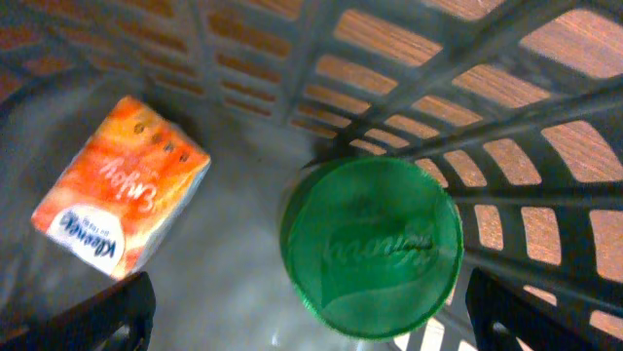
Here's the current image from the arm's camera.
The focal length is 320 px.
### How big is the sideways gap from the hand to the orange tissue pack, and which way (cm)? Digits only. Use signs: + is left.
9.0

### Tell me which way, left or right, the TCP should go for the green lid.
right

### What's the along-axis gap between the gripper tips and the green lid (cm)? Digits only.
2.1

